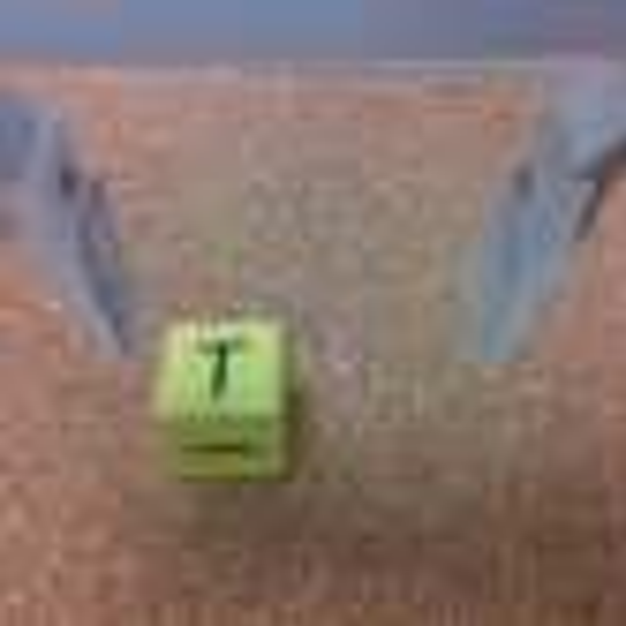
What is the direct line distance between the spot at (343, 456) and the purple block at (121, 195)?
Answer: No purple block in view, so I can't say.
